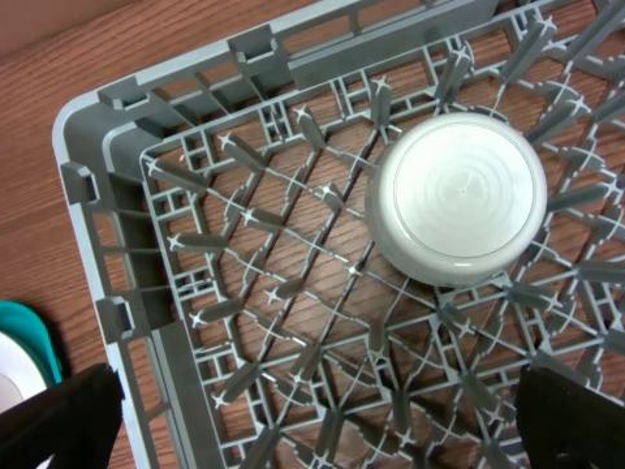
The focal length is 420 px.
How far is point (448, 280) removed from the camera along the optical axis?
0.880 feet

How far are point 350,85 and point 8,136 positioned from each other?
13.09 inches

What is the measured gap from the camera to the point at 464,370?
322 millimetres

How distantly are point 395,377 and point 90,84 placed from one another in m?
0.380

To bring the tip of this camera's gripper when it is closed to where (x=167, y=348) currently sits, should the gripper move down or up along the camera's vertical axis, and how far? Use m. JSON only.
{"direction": "down", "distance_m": 0.052}

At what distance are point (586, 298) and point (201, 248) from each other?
0.297 metres

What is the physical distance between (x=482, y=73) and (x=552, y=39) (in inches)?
2.56

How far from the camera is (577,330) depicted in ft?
1.025

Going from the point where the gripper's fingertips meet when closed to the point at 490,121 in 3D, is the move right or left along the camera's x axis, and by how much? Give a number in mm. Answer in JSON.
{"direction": "right", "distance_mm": 107}

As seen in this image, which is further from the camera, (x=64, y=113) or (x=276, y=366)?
(x=276, y=366)

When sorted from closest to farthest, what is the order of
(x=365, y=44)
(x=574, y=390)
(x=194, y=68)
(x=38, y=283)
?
(x=574, y=390)
(x=194, y=68)
(x=365, y=44)
(x=38, y=283)

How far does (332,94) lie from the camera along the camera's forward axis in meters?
0.356

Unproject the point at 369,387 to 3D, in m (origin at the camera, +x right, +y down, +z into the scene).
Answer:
(0.045, 0.122, 0.336)

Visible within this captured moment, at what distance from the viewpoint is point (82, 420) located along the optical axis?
0.081 metres

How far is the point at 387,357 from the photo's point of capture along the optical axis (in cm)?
33.1

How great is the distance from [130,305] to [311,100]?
0.216m

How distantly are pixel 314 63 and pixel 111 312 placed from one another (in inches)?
8.87

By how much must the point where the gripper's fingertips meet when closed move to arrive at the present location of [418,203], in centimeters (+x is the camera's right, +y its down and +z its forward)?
(6.3, -5.3, 15.9)

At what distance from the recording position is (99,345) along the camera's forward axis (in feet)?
1.247

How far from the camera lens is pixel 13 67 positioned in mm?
412

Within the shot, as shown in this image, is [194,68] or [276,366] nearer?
[194,68]

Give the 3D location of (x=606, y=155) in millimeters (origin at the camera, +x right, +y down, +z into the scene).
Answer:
(229, -61, 324)

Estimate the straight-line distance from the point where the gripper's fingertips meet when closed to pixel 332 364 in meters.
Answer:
0.257

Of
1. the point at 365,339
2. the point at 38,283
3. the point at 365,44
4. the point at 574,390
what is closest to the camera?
the point at 574,390

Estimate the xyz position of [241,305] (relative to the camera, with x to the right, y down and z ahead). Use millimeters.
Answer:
(-59, 59, 355)

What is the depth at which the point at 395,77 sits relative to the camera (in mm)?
351

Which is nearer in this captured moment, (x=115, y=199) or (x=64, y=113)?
(x=64, y=113)
